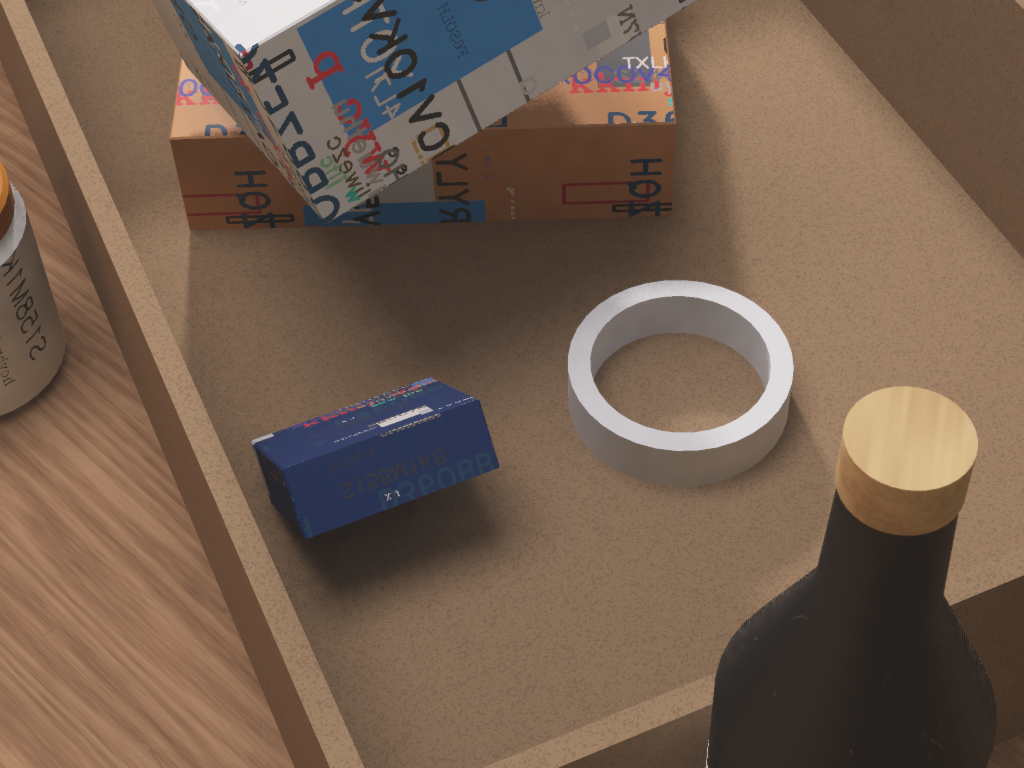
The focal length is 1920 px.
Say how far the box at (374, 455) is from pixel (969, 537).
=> Roughly 24.4 centimetres in a straight line.
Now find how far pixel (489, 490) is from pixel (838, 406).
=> Roughly 15.5 centimetres in a straight line.
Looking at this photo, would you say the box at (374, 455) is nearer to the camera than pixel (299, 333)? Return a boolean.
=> true
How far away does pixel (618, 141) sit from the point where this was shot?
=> Its depth is about 86.0 centimetres.
